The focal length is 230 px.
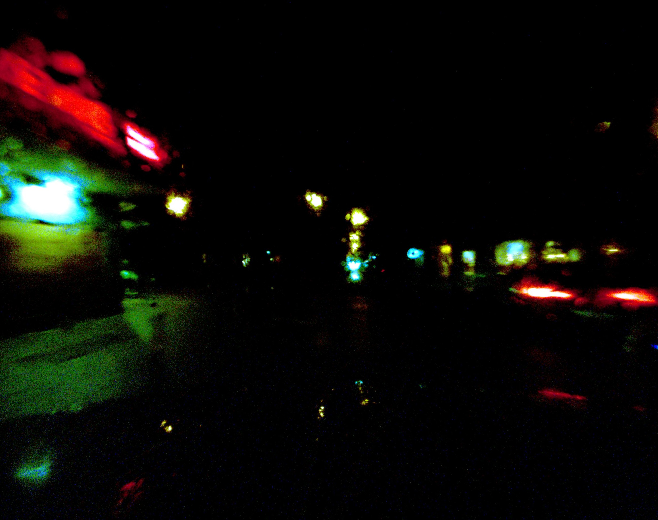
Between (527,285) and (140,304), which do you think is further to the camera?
(140,304)

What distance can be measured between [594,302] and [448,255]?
19.7 meters

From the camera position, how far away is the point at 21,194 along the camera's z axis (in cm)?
485

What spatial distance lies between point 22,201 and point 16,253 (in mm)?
1081

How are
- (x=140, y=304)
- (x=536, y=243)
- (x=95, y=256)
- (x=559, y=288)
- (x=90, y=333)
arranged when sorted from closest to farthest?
(x=559, y=288) → (x=90, y=333) → (x=95, y=256) → (x=140, y=304) → (x=536, y=243)

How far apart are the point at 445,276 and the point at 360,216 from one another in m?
17.4

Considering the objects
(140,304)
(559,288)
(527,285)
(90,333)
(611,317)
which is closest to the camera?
(611,317)

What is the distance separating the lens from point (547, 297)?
4.55 meters

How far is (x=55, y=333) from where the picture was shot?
531 cm

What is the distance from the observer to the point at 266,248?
34043 mm

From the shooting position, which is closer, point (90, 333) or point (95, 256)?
point (90, 333)

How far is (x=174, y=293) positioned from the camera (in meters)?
13.5

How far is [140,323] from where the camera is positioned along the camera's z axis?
634 cm

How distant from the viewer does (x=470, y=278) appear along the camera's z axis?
2076cm

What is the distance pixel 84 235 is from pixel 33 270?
1301 mm

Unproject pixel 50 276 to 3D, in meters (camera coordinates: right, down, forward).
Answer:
(-6.44, 0.31, 5.31)

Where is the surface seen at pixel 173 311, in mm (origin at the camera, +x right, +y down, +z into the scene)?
(-5359, 1673, 7892)

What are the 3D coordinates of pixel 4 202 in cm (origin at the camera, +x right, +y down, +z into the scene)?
(-649, -120, 460)

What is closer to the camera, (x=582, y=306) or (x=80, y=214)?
(x=582, y=306)

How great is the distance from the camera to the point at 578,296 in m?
4.21

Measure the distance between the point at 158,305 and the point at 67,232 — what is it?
4.26 metres

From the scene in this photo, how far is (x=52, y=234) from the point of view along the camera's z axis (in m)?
5.35

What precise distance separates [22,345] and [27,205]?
2.91m
